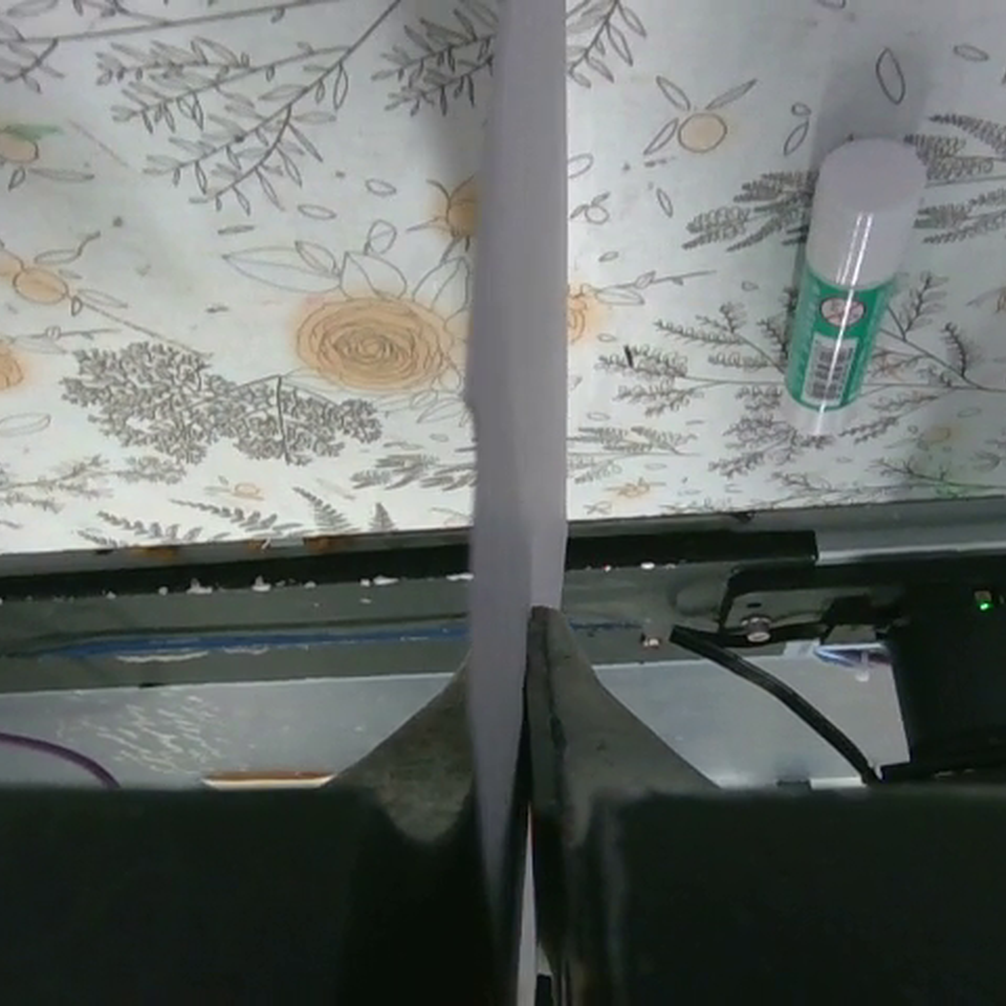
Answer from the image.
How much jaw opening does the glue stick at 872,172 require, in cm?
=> 1.8 cm
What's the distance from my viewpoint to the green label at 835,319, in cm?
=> Estimated at 19.8 cm.
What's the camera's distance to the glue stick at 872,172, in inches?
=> About 6.8 in from the camera.
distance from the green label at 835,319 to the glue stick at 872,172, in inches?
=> ~1.3 in
